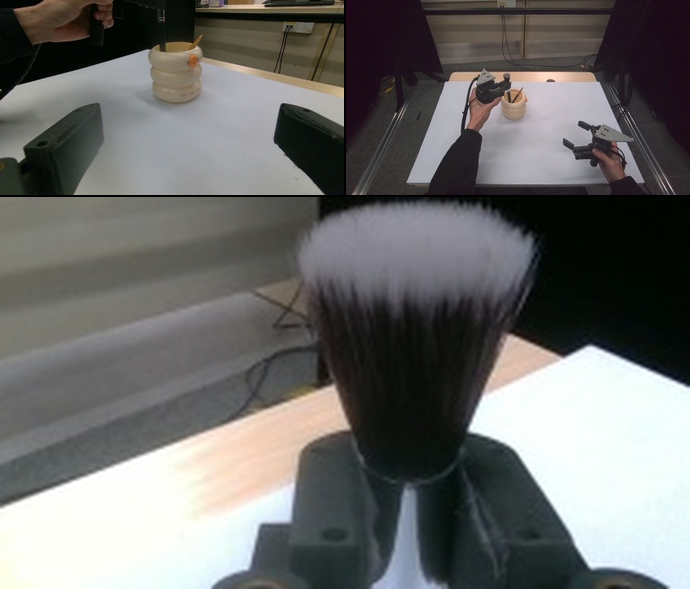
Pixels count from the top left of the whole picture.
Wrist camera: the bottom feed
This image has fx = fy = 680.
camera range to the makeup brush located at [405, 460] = 0.08 m
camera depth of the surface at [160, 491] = 0.41 m
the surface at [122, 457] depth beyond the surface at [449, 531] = 1.52 m
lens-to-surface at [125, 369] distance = 1.81 m
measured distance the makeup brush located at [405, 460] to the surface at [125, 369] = 1.82 m
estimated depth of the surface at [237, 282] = 1.79 m
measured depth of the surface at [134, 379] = 1.81 m
